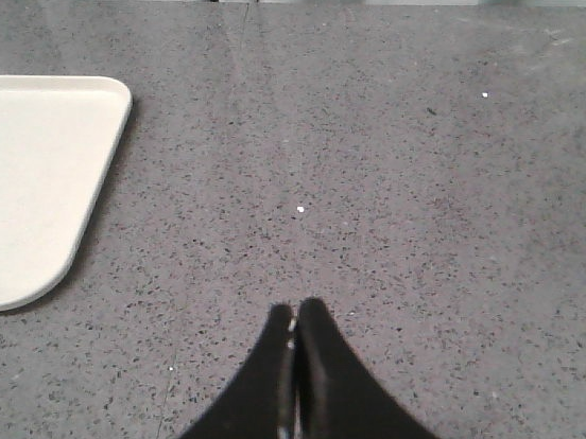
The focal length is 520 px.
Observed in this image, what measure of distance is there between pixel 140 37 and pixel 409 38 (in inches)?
10.18

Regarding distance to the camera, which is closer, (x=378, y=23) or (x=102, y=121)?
(x=102, y=121)

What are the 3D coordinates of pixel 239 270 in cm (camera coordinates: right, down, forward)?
(-3.2, 3.1, 31.4)

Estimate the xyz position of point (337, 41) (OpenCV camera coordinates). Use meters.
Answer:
(0.042, -0.170, 0.496)

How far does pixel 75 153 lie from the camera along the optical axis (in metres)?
0.381

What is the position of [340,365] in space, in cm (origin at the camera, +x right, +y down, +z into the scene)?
(0.8, 2.3, 8.6)

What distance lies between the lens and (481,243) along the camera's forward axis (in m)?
0.328

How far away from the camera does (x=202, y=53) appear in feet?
1.576

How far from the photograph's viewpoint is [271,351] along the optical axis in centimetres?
9.1

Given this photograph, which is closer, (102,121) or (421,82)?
(102,121)

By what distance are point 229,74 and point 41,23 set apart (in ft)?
0.702

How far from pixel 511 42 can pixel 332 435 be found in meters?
0.509

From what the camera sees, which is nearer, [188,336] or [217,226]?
[188,336]

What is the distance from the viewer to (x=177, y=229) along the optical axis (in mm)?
335

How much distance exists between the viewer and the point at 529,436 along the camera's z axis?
249 millimetres

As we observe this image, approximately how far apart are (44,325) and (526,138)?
1.150 feet

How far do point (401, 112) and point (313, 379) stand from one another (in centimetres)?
36.4

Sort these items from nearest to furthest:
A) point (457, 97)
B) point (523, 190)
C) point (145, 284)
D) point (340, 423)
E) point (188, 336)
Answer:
point (340, 423), point (188, 336), point (145, 284), point (523, 190), point (457, 97)

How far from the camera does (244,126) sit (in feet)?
1.337

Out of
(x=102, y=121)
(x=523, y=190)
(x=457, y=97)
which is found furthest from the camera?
(x=457, y=97)

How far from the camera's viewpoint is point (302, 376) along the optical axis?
0.091 metres

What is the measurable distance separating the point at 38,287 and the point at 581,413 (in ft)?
0.933

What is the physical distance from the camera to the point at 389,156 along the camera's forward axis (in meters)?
0.383
